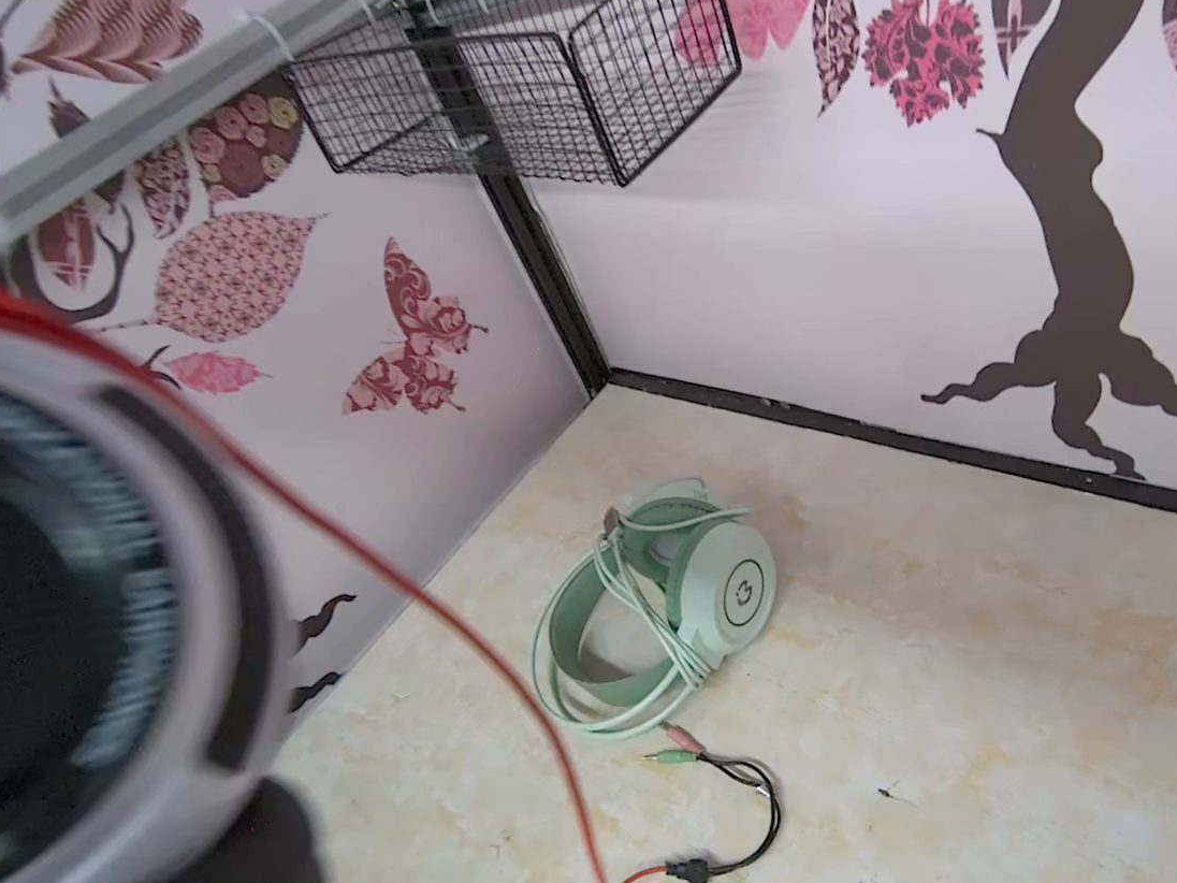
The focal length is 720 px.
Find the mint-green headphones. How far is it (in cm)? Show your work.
Position in the image: (670, 609)
Opposite edges: (579, 731), (727, 507)
Size in pixels = √((727 − 579)² + (731 − 507)²) = 268 px
Real size ≈ 21.8 cm
Distance = focal length × real size ÷ size in pixels = 720 × 21.8 ÷ 268 = 58.6 cm
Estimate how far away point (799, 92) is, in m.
0.563
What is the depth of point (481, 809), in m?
0.596
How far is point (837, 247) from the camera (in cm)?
64.1
